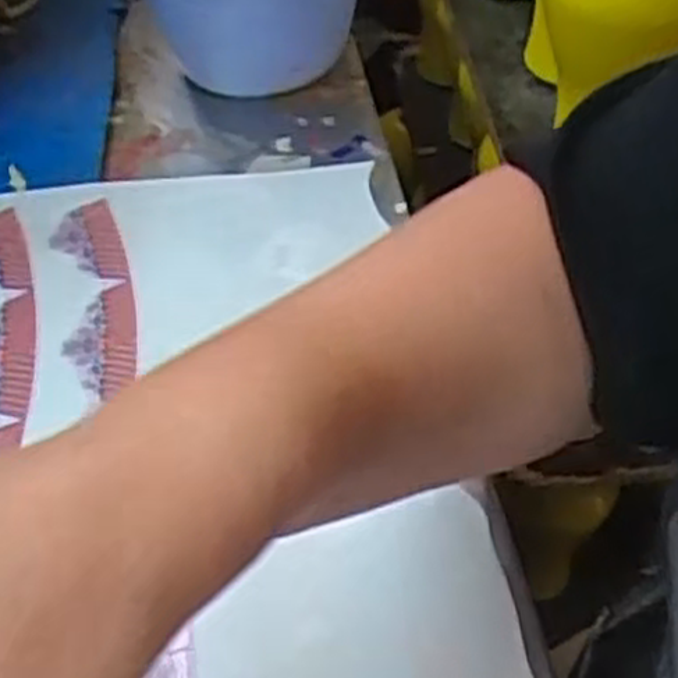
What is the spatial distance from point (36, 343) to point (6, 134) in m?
0.170

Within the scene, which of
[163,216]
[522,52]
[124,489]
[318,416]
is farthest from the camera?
[522,52]

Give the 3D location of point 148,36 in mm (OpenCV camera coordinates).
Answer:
(-126, -200, 714)

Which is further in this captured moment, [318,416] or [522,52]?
[522,52]

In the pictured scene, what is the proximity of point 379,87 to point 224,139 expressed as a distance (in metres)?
0.731

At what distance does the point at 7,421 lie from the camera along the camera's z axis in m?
0.491

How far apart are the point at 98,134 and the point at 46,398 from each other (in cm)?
20.6

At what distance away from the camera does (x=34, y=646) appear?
19.6cm

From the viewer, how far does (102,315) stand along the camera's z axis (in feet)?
1.772

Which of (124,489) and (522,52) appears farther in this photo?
(522,52)

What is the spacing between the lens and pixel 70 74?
2.275ft

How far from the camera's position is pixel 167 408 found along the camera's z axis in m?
0.243

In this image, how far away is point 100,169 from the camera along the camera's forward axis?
0.616m

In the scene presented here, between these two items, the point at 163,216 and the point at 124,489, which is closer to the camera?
the point at 124,489

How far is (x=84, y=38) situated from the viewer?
28.44 inches

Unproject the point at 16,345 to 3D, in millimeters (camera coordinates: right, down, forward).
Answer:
(-158, 3, 529)

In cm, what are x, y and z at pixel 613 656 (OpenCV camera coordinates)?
(10.8, 12.5, 44.1)

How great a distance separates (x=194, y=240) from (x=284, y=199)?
56 millimetres

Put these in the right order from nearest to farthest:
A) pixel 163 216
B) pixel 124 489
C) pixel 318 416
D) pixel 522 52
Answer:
pixel 124 489, pixel 318 416, pixel 163 216, pixel 522 52

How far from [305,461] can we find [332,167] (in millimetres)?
392

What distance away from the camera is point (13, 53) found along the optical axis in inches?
28.11

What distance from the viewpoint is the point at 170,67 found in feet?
2.300

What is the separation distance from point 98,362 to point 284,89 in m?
0.247
